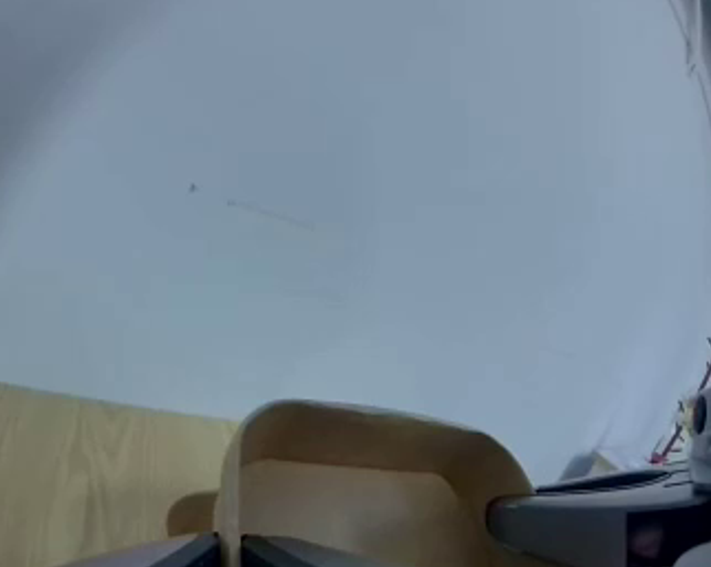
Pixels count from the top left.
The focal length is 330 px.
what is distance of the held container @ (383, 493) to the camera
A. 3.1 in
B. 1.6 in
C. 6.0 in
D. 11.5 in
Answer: C.
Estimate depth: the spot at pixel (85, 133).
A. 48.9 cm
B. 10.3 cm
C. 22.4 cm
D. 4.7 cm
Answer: C.
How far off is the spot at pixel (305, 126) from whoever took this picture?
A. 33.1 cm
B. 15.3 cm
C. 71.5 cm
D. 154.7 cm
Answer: A.
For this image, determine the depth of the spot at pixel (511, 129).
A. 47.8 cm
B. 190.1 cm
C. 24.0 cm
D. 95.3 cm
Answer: A.
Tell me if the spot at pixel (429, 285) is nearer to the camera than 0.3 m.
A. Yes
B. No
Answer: B.
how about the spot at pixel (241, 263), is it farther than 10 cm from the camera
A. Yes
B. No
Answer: A.
